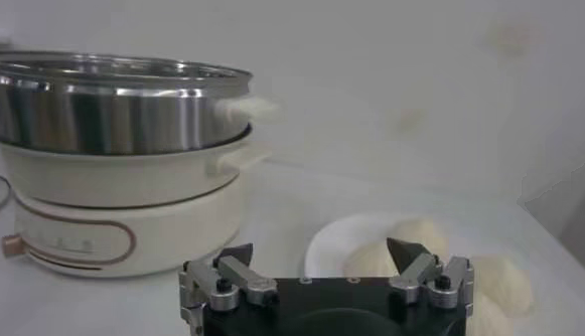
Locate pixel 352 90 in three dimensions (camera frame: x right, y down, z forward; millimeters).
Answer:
(125, -160, 680)

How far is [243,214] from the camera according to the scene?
0.485 m

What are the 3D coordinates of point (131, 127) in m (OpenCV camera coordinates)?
(-0.148, -0.037, 0.311)

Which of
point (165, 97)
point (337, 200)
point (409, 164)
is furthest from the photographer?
point (409, 164)

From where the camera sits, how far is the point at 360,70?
2.180 ft

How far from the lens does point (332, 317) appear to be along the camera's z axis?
135 millimetres

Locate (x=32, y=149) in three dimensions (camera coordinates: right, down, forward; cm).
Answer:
(-23.5, -1.7, 30.8)

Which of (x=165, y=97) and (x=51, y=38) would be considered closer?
(x=165, y=97)

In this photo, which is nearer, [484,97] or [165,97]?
[165,97]

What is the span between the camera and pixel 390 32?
62.9 cm

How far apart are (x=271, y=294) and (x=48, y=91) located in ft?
0.881

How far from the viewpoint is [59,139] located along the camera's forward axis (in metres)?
0.302

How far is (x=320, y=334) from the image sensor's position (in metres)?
0.126

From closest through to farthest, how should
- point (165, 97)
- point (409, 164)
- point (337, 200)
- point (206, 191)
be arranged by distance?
1. point (165, 97)
2. point (206, 191)
3. point (337, 200)
4. point (409, 164)

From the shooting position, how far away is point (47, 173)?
0.321 m

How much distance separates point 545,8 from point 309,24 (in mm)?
419

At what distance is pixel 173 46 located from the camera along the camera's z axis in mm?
759

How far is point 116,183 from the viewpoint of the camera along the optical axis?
0.326 meters

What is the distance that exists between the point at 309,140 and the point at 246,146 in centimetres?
32.7

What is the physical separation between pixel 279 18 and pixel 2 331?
637 mm

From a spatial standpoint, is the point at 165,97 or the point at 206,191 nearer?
the point at 165,97

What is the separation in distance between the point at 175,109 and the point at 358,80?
1.453ft

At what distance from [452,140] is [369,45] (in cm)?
25.4
